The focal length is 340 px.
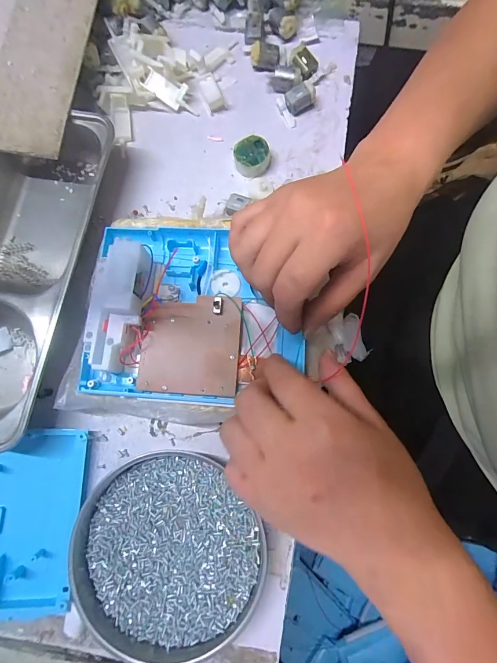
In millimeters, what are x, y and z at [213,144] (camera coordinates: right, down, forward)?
(-34, -182, 329)

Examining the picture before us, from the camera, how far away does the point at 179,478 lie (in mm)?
266

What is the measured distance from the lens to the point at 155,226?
0.891 ft

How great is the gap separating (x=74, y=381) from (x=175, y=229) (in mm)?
139

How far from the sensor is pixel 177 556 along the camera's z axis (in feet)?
0.83

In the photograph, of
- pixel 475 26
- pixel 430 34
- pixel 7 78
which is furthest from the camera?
pixel 430 34

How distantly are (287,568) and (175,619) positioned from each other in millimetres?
88

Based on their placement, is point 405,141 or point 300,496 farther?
point 405,141

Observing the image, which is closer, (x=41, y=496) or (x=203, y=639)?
(x=203, y=639)

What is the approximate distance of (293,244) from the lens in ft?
0.63

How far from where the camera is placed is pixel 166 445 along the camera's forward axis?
10.83 inches

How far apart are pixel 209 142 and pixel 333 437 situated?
298 millimetres

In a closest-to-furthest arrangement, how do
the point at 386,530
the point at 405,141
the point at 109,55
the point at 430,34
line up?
the point at 386,530
the point at 405,141
the point at 109,55
the point at 430,34

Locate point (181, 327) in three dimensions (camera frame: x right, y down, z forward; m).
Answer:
(-0.051, -0.003, 0.256)

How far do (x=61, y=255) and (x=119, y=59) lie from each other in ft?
0.66

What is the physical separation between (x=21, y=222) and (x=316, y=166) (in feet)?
0.92

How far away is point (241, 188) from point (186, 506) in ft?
0.92

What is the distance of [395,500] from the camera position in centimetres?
16.4

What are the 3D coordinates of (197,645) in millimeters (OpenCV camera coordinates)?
(-36, 219, 236)

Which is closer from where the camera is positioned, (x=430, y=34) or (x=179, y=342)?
(x=179, y=342)

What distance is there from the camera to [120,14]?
0.33 metres

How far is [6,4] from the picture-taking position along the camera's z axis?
0.30m

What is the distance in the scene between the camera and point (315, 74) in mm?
333
